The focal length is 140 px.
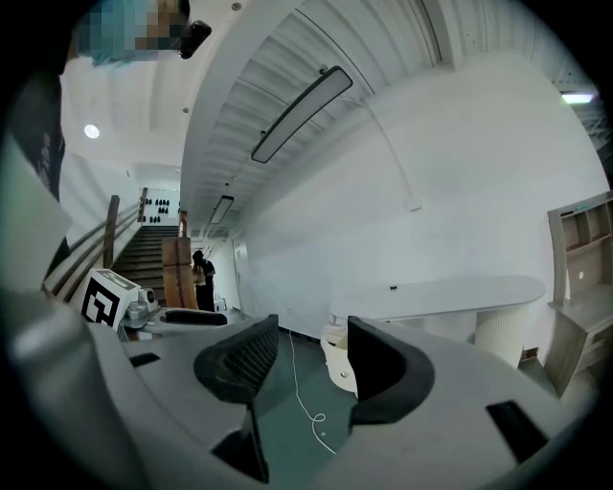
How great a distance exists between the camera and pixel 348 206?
4.418ft

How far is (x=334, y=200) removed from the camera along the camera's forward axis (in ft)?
4.764

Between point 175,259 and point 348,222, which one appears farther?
point 348,222

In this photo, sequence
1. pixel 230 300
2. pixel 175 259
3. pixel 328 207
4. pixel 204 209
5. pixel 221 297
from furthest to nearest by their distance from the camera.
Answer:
pixel 221 297, pixel 230 300, pixel 204 209, pixel 328 207, pixel 175 259

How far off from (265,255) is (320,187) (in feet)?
4.809

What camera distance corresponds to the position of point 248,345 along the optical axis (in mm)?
64

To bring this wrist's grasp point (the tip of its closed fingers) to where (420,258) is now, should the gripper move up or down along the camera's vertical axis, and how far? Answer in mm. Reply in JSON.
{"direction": "down", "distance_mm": 47}

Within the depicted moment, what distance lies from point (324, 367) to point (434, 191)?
71.85 inches

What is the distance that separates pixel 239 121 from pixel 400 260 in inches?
82.17

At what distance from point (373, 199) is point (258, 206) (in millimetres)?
2120

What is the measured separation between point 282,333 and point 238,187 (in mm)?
2610

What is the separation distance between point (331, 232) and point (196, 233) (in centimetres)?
393.3

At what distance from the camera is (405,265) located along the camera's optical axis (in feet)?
3.258

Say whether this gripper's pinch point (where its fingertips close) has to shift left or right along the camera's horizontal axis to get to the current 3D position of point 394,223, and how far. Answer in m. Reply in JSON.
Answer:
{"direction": "right", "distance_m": 0.693}

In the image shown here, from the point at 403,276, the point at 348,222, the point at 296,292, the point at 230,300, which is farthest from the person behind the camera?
the point at 230,300

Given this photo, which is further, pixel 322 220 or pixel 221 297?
pixel 221 297

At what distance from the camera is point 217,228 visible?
3.567m

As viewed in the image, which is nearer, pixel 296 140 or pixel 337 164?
pixel 337 164

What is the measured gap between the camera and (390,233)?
3.534 ft

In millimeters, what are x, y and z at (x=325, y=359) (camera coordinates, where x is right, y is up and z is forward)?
(177, -1228, 1315)

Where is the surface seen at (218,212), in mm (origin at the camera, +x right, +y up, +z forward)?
(-1707, 620, 2455)

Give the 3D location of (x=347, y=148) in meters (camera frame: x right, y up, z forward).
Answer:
(0.403, 1.014, 1.321)

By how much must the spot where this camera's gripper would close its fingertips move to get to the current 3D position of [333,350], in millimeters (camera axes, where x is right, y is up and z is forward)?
(113, -393, 422)

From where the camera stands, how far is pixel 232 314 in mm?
3433

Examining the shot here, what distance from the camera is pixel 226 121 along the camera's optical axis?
113.6 centimetres

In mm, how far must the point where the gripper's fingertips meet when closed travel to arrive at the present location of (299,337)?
2176

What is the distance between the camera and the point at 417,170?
0.899 meters
